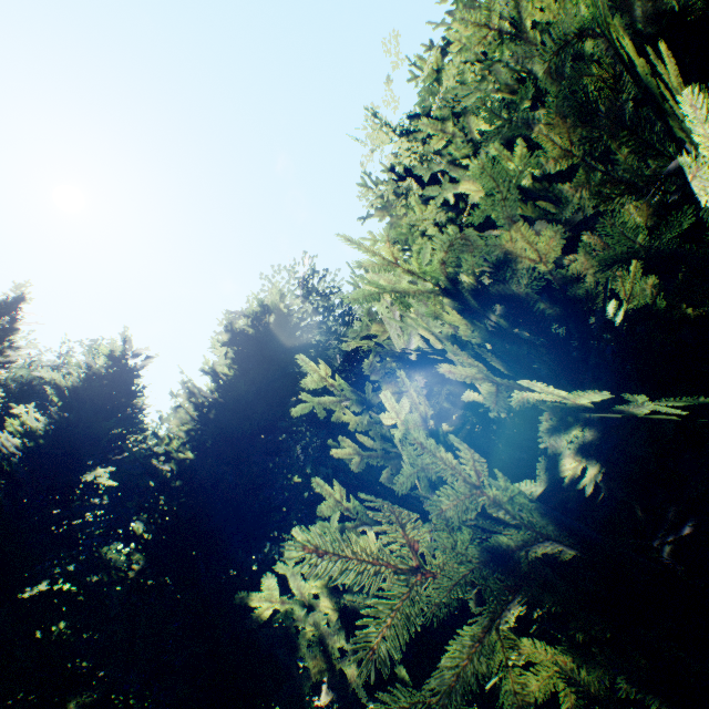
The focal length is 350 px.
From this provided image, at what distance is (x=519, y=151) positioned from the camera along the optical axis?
18.7ft

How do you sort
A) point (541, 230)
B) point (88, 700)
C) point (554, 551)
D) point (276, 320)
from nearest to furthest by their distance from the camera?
point (554, 551), point (541, 230), point (88, 700), point (276, 320)

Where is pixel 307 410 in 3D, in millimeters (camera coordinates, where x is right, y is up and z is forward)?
(-868, -1031, 6535)

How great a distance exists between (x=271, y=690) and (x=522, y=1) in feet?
45.7

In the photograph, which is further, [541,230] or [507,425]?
[541,230]

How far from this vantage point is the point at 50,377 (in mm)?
12023

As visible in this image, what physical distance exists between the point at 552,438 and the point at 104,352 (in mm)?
15616

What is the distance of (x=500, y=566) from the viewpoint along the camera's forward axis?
7.31 ft

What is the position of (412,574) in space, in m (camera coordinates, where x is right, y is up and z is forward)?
(0.34, -1.27, 2.05)

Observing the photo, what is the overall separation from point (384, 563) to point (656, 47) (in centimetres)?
707

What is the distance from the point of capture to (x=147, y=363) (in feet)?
47.7

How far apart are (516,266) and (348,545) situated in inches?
129

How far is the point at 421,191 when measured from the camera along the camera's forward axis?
1186 centimetres

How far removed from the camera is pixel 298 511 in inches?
305

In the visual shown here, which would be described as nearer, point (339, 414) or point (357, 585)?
point (357, 585)

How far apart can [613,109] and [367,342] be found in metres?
4.21

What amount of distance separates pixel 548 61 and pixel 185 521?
11607 millimetres

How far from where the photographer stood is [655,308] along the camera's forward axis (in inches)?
140

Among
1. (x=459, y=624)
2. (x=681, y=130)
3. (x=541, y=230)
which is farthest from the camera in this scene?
(x=541, y=230)

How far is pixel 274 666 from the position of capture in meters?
8.67

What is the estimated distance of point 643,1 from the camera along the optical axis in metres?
4.83

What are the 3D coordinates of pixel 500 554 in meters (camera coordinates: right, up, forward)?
(0.93, -1.28, 2.27)

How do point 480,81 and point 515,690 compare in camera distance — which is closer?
point 515,690
